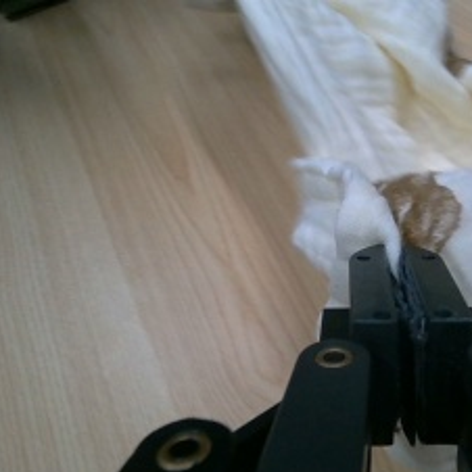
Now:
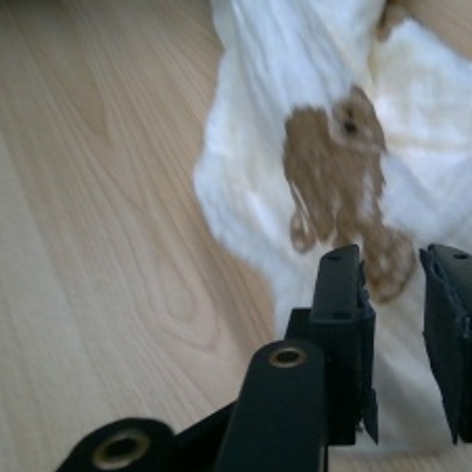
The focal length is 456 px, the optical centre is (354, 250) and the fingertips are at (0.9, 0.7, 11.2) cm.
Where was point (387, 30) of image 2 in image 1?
[458, 67]
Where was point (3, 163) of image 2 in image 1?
[90, 208]
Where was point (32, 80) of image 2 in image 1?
[116, 124]
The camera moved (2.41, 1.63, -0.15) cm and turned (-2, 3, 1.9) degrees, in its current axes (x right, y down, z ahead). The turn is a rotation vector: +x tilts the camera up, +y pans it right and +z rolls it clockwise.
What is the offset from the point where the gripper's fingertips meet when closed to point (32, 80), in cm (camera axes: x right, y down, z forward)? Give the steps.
Same point in image 1: (116, 124)
Lens distortion: small
Corrected for the turn = (116, 124) rotated by (2, -3, -1.9) degrees = (78, 111)
Disparity in x = 78 - 32 = 46 px
Pixels from centre = 78 - 354 = -276 px
Depth = (focal length * move right - pixels from centre * move ahead) / disparity = (456 * 2.41 - (-276) * (-0.15)) / 46 = (1098.96 - 41.4) / 46 = 1057.56 / 46 = 23.0 cm
Right of the camera: about -16.4 cm
Down from the camera: about -8.7 cm
Offset = (right, down, depth) - fingertips = (-16.4, -8.7, 23.0) - (0.9, 0.7, 11.2) = (-17.3, -9.4, 11.8) cm
Would closing now pinch that exact spot? no
